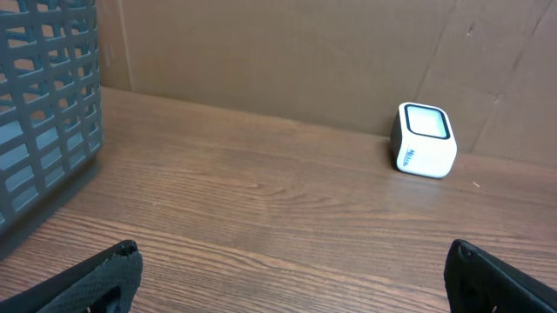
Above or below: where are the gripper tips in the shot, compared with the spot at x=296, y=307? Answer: Above.
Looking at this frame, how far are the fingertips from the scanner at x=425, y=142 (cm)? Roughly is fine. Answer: About 44 centimetres.
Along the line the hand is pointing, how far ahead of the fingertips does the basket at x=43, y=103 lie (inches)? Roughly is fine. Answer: About 7 inches.
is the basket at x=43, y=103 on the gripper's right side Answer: No.
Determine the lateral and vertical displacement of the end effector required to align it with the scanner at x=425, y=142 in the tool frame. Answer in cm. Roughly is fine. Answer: 24 centimetres right, 11 centimetres down.
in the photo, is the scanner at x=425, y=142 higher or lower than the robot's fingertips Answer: Higher.
